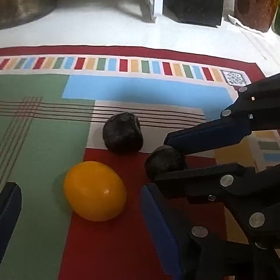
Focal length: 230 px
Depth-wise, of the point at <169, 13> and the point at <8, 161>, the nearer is the point at <8, 161>.
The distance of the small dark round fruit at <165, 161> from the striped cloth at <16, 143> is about 11 cm.
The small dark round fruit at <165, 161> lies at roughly 14 cm from the camera.
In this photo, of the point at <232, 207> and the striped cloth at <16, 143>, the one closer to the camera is the point at <232, 207>.
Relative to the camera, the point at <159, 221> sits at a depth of 9 cm.
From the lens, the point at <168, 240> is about 8 cm away.
